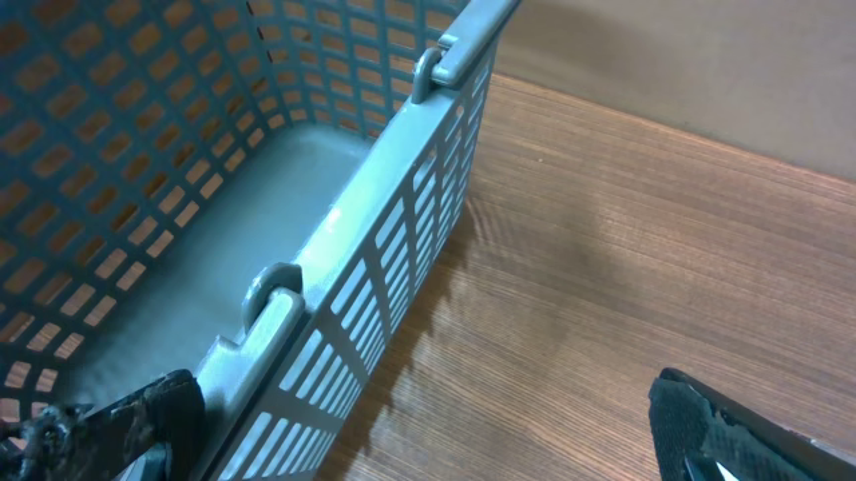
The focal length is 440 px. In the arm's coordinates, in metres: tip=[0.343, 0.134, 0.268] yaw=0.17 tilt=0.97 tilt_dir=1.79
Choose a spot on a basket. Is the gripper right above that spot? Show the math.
Basket: pixel (167, 95)
Where the gripper would land: (449, 458)
Gap right in the image ≈ -0.228 m
Gap up in the image ≈ 0.260 m
Image right, in the arm's axes = (cos(yaw), sin(yaw)) = (cos(0.17), sin(0.17)) = (0.986, 0.169)
Image up, in the arm's axes = (-sin(yaw), cos(yaw)) = (-0.169, 0.986)
Move = gap right * image right + gap up * image up = -0.228 * (0.986, 0.169) + 0.260 * (-0.169, 0.986) = (-0.269, 0.218) m
Goal = tip + move = (0.343, 0.134) + (-0.269, 0.218) = (0.074, 0.352) m
Distance to move = sqrt((-0.269)^2 + 0.218^2) = 0.346 m
Lined up (within 0.02 m)? 0.346 >= 0.02, so no
